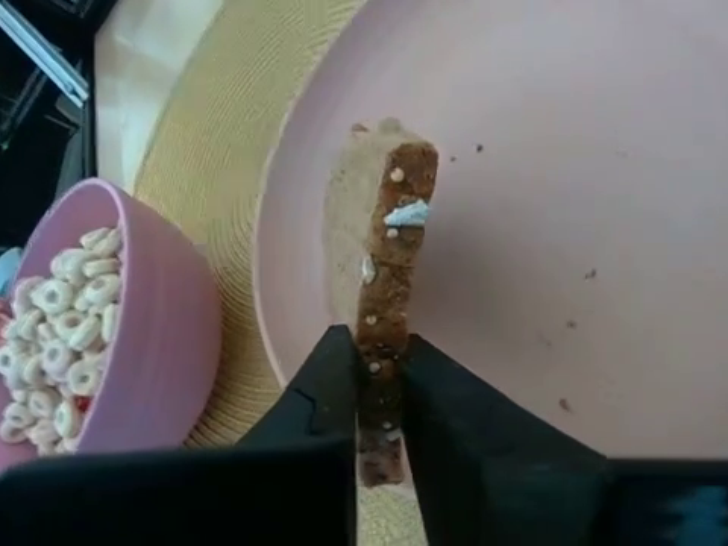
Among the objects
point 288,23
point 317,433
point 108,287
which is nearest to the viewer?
point 317,433

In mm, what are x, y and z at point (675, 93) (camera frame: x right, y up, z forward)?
(86, 50, 138)

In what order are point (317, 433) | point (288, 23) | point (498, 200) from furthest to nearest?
point (288, 23)
point (498, 200)
point (317, 433)

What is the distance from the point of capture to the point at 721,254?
0.379ft

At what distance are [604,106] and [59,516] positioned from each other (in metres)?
0.165

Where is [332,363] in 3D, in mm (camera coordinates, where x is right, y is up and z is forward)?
(-5, -15, 83)

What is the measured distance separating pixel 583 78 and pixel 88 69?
596 mm

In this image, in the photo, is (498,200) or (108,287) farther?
(108,287)

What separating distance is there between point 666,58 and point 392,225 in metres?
0.112

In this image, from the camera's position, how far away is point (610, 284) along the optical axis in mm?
133

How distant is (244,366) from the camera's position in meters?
0.241

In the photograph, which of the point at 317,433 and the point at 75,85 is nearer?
the point at 317,433

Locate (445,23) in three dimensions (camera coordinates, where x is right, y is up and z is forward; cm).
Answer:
(3.2, 9.9, 19.5)

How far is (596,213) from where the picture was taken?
14.3cm

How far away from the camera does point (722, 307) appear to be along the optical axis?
114 mm

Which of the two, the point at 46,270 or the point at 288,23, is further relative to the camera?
the point at 288,23

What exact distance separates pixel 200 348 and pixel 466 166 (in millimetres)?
130

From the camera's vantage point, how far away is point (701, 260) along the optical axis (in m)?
0.119

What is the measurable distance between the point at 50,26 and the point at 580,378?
67.9cm

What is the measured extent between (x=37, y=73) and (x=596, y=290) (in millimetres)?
731

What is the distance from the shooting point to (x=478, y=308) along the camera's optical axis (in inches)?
6.25

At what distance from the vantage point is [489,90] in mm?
180

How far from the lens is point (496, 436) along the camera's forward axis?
0.062 meters
